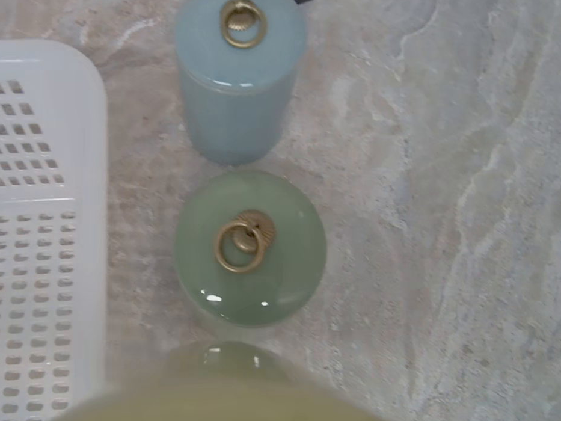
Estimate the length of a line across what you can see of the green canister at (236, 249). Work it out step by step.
Physical size ≈ 7.8 cm
Edge pixels: (174, 249), (326, 249)
Apparent size = 326 − 174 = 152 px
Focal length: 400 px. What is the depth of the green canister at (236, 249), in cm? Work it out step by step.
Distance = focal length × physical size / apparent size = 400 × 7.8 / 152 = 20.5 cm
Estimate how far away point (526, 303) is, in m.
0.288
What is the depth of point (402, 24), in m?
0.357
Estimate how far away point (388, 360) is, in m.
0.278
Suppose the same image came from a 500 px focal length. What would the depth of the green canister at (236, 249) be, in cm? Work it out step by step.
Distance = focal length × physical size / apparent size = 500 × 7.8 / 152 = 25.7 cm
